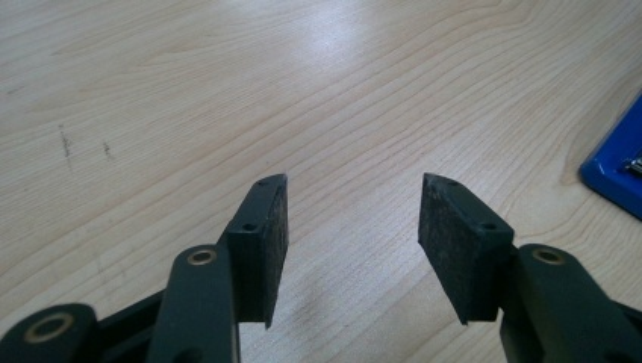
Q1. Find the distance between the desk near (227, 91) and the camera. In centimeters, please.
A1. Roughly 21.2 centimeters.

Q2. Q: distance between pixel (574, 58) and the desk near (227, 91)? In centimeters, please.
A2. Roughly 22.6 centimeters.

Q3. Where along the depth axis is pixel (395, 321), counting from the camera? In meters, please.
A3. I'd estimate 0.135 meters.

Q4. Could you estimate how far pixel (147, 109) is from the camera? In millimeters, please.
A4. Around 207 millimeters.

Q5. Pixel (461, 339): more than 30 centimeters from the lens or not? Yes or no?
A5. no

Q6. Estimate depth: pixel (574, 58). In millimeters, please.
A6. It's 211 millimeters away.

